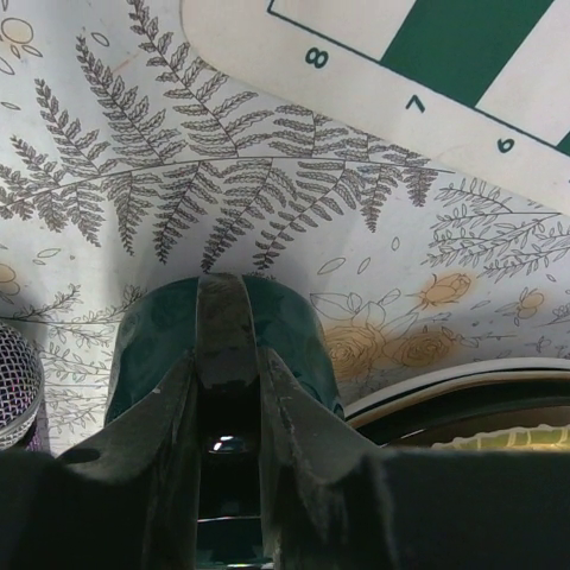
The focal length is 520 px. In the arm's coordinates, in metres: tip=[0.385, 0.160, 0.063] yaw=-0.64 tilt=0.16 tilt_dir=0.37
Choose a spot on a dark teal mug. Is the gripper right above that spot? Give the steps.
Dark teal mug: at (153, 344)
Where the gripper would land: (230, 353)
Offset right in the image: about -0.023 m
Offset up in the image: about -0.010 m
Image right, in the arm's axes = (cos(yaw), sin(yaw)) = (cos(-0.64), sin(-0.64)) = (0.802, -0.597)
Image up, in the arm's axes = (-sin(yaw), cos(yaw)) = (0.597, 0.802)
Move = offset right * image right + offset up * image up = -0.023 * (0.802, -0.597) + (-0.010) * (0.597, 0.802) = (-0.024, 0.006) m
Goal = tip + move = (0.385, 0.160) + (-0.024, 0.006) = (0.361, 0.166) m
Distance to move = sqrt((-0.024)^2 + 0.006^2) = 0.025 m
Lined up (within 0.02 m)? 0.025 >= 0.02, so no
